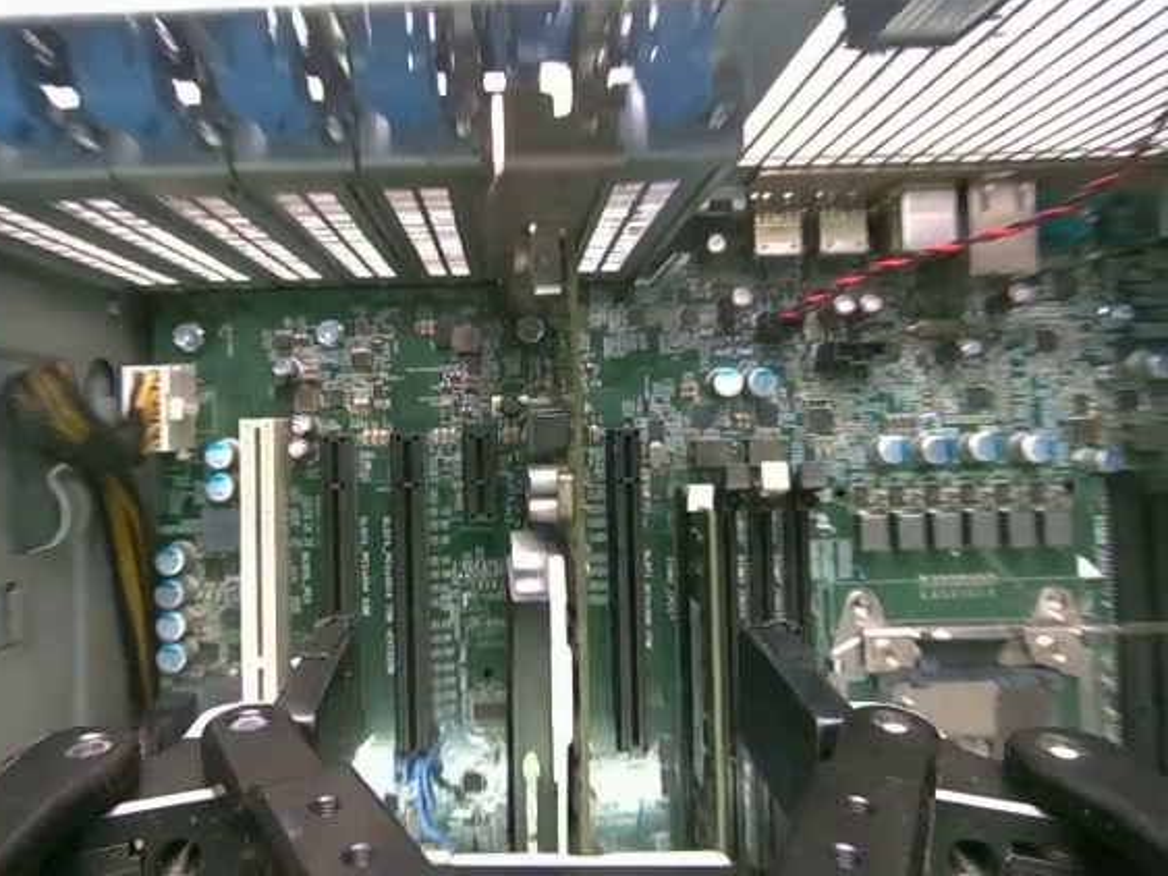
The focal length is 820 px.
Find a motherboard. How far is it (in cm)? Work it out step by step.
Position in the image: (843, 449)
Edge pixels: (164, 543), (1107, 508)
Size in pixels = sqrt((1107 - 164)^2 + (543 - 508)^2) = 944 px
True size ≈ 27.5 cm
Distance from the camera = focal length * true size / size in pixels = 820 * 27.5 / 944 = 23.9 cm
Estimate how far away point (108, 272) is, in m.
0.208
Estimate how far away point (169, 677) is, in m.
0.234
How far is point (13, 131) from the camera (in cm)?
12.7
